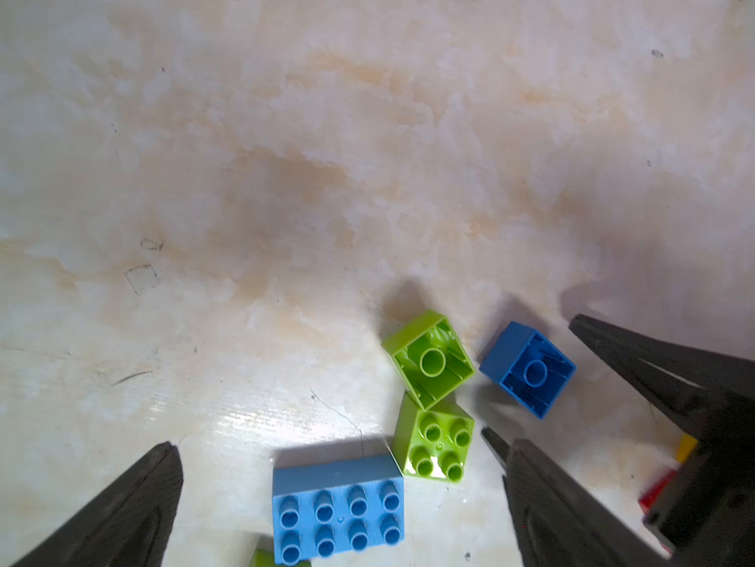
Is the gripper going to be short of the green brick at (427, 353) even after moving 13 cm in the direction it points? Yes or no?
No.
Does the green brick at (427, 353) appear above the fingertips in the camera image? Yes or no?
Yes.
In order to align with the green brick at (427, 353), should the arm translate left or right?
right
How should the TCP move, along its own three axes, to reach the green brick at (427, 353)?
4.4 cm to the right; 2.1 cm down; 6.9 cm forward.
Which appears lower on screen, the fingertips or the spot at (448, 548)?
The spot at (448, 548).
